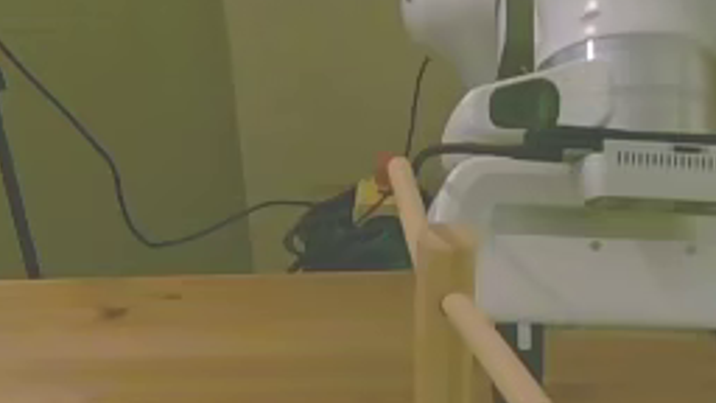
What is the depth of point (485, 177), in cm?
48.9
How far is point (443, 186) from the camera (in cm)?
48.4
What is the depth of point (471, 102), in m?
0.484
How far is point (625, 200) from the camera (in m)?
0.501
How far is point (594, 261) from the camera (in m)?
0.491
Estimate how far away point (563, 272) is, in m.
0.489
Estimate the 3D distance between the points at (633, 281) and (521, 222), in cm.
5.7
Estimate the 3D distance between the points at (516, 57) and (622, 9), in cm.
8.9
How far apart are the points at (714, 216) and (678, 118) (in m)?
0.052
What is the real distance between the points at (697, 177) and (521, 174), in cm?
8.4
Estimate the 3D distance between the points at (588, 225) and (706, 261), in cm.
5.6
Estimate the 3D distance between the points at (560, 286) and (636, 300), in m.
0.035
